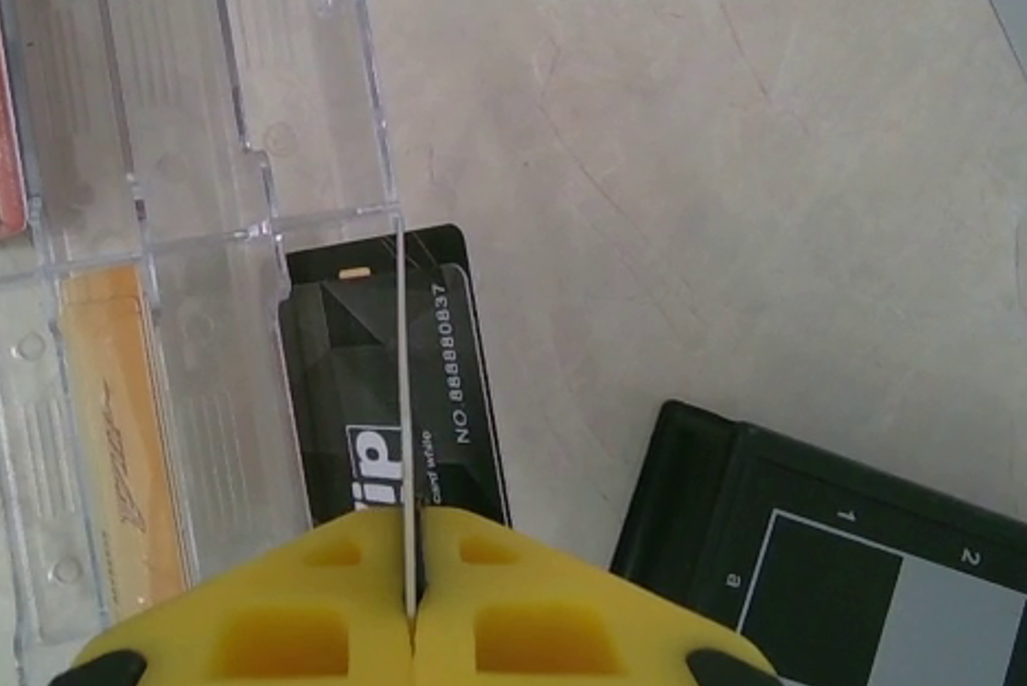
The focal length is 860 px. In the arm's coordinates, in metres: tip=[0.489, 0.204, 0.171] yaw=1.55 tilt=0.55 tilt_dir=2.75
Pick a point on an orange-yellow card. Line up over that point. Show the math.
Orange-yellow card: at (121, 430)
Spot straight below the gripper: (291, 389)
Error right in the picture ≈ -0.046 m
Error up in the picture ≈ -0.009 m
Picture right, in the arm's axes = (cos(yaw), sin(yaw)) = (cos(1.55), sin(1.55)) = (0.021, 1.000)
Picture up, in the arm's axes = (-sin(yaw), cos(yaw)) = (-1.000, 0.021)
Move = error right · picture right + error up · picture up = -0.046 · (0.021, 1.000) + (-0.009) · (-1.000, 0.021) = (0.008, -0.046) m
Target = tip + move = (0.489, 0.204) + (0.008, -0.046) = (0.497, 0.158) m
Length of the move = √(0.008² + (-0.046)²) = 0.047 m
Already lined up (within 0.02 m)? 0.047 ≥ 0.02, so no
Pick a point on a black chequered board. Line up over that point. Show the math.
Black chequered board: at (892, 584)
Spot straight below the gripper: (291, 389)
Error right in the picture ≈ 0.155 m
Error up in the picture ≈ -0.053 m
Picture right, in the arm's axes = (cos(yaw), sin(yaw)) = (cos(1.55), sin(1.55)) = (0.021, 1.000)
Picture up, in the arm's axes = (-sin(yaw), cos(yaw)) = (-1.000, 0.021)
Move = error right · picture right + error up · picture up = 0.155 · (0.021, 1.000) + (-0.053) · (-1.000, 0.021) = (0.056, 0.154) m
Target = tip + move = (0.489, 0.204) + (0.056, 0.154) = (0.545, 0.358) m
Length of the move = √(0.056² + 0.154²) = 0.164 m
Already lined up (within 0.02 m)? 0.164 ≥ 0.02, so no
